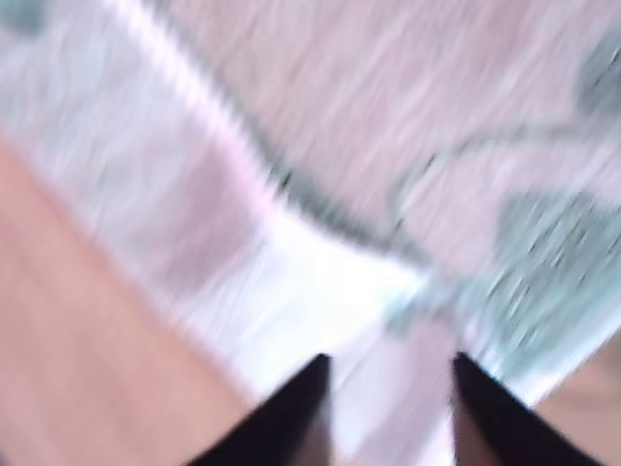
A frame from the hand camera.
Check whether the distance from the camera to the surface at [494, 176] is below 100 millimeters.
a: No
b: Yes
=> a
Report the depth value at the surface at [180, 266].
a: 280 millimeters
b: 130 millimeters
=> a
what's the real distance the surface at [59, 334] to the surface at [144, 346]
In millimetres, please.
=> 33 millimeters
